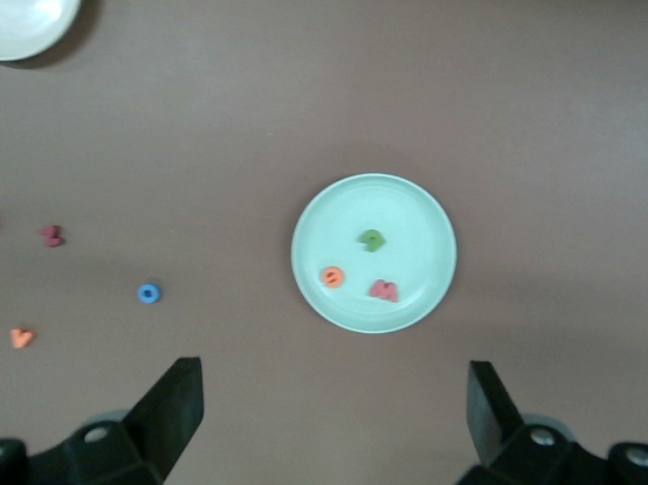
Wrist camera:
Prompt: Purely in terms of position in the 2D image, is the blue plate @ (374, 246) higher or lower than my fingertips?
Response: Higher

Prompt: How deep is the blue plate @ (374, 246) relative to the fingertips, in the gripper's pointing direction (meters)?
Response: 0.401 meters

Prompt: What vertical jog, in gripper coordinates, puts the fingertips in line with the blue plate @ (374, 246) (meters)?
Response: Down: 0.036 meters

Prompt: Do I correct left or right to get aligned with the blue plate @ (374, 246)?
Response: Right

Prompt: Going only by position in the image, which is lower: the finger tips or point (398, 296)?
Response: The finger tips

